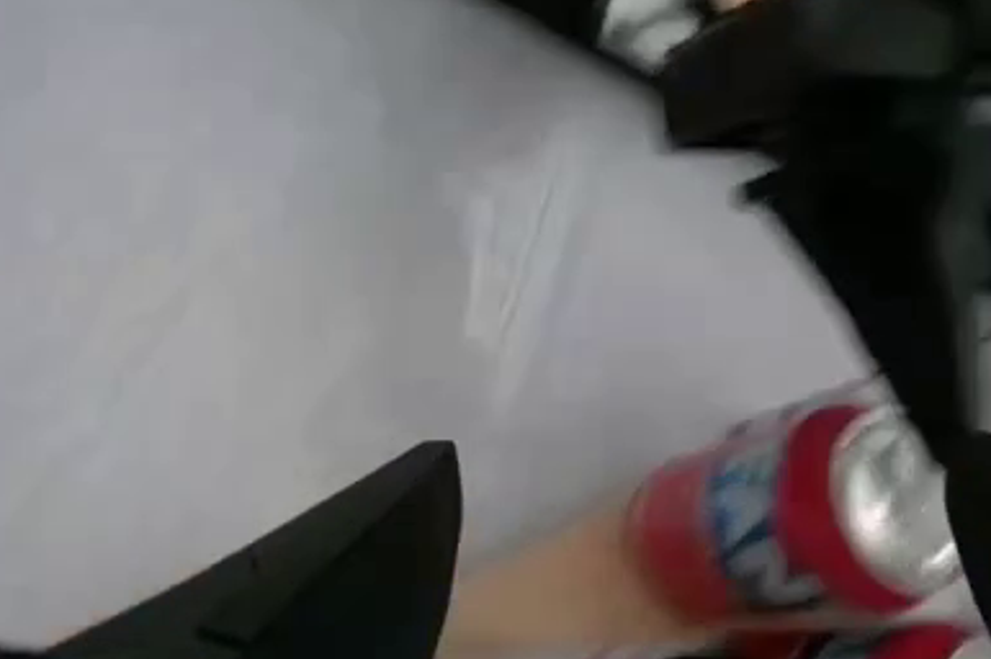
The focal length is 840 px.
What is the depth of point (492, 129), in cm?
40.7
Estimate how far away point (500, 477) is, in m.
0.358
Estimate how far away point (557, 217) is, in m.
0.409
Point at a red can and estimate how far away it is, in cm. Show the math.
Pixel: (786, 523)
Edges: (777, 414), (803, 608)
Span in pixels = √((803 - 777)² + (608 - 414)²) = 196 px
True span ≈ 5.9 cm
Distance from the camera = focal length · true span / span in pixels = 840 · 5.9 / 196 = 25.3 cm
